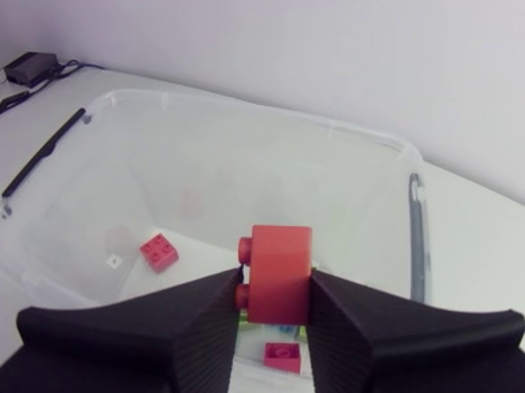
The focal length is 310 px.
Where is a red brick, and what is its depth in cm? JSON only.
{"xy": [277, 271], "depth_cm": 9.3}
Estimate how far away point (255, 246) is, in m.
0.095
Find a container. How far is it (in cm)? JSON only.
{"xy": [397, 156], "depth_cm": 21.8}
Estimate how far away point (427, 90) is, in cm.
40.5
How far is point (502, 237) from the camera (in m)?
0.375
